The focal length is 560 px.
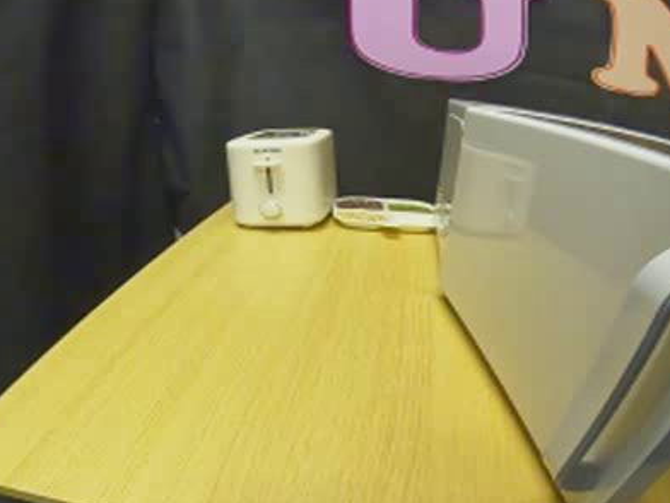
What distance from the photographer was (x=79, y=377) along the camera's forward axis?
40.5 centimetres

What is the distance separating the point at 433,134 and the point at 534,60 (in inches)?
8.67

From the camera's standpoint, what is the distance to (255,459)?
32.1cm

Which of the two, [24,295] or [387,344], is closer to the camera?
[387,344]

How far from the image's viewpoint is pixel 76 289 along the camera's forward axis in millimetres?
747

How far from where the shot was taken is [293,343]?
46.4cm

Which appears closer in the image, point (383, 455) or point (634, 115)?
point (383, 455)

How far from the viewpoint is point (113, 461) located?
31.2cm

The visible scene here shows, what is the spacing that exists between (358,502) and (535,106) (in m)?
0.741

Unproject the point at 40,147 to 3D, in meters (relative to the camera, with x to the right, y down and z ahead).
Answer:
(-0.363, -0.173, 0.622)

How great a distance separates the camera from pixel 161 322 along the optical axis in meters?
0.497

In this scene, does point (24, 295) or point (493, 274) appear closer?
point (493, 274)

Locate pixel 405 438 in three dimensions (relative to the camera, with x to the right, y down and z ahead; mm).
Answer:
(50, 141, 346)

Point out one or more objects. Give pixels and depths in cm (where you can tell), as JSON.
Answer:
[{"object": "round light-wood table", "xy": [287, 402], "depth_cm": 38.2}, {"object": "small white toaster", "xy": [279, 177], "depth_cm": 70.1}, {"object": "curved grey handle", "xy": [662, 305]}]

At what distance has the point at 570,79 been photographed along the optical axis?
0.768 metres

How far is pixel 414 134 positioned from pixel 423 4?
250 millimetres

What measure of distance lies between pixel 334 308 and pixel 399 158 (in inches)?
18.05

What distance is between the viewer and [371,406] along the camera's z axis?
0.380 m
